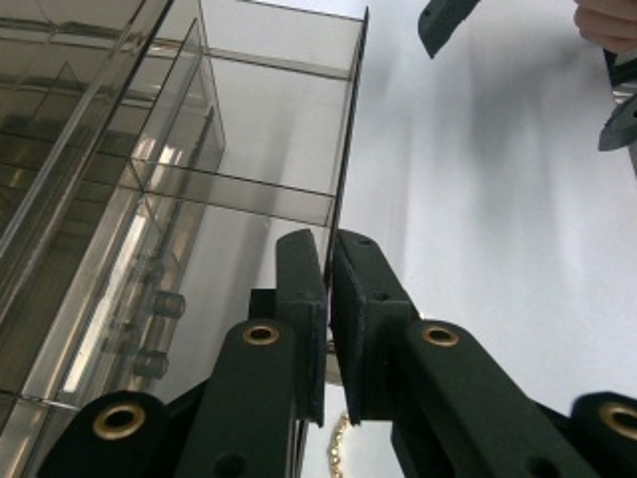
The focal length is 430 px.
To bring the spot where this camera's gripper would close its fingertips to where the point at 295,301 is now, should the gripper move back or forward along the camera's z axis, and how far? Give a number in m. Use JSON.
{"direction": "back", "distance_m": 0.034}

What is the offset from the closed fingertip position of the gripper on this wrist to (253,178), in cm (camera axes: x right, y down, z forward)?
(-3.8, -4.2, 13.0)

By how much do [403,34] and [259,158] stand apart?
147mm

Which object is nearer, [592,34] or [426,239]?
[426,239]

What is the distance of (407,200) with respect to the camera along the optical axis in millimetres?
242

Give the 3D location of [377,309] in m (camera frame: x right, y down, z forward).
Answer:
(0.010, 0.013, 0.079)

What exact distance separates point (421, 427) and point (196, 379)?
0.138m

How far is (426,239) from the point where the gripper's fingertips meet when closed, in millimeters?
129

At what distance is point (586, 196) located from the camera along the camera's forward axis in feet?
0.825

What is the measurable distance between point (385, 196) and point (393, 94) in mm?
79

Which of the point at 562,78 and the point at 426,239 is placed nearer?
the point at 426,239

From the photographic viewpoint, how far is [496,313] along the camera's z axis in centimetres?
21.3

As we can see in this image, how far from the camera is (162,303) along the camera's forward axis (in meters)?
0.198

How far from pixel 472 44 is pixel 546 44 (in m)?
0.052

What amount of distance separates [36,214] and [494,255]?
0.682 feet

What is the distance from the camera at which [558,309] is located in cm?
21.7

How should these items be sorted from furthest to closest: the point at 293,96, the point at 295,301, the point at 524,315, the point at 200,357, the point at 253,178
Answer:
the point at 293,96, the point at 253,178, the point at 524,315, the point at 200,357, the point at 295,301

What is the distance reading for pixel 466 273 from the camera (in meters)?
0.223

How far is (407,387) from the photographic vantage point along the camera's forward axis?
0.074 meters

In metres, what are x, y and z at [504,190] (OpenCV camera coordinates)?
(0.103, -0.027, 0.250)

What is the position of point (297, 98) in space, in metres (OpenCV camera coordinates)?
(-0.014, -0.089, 0.273)

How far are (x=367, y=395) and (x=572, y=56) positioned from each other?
1.051 ft

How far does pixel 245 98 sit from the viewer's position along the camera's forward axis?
271 mm

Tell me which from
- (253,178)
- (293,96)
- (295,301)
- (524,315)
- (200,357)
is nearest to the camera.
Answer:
(295,301)

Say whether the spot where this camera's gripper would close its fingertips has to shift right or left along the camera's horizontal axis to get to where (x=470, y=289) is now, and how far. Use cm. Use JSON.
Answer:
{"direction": "right", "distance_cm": 7.4}

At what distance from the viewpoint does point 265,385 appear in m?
0.060

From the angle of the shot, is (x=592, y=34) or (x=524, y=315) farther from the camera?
(x=592, y=34)
